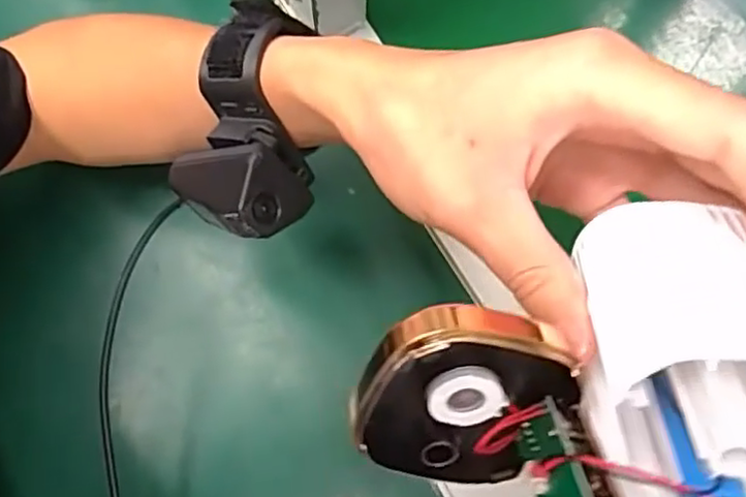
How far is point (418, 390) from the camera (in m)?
0.161
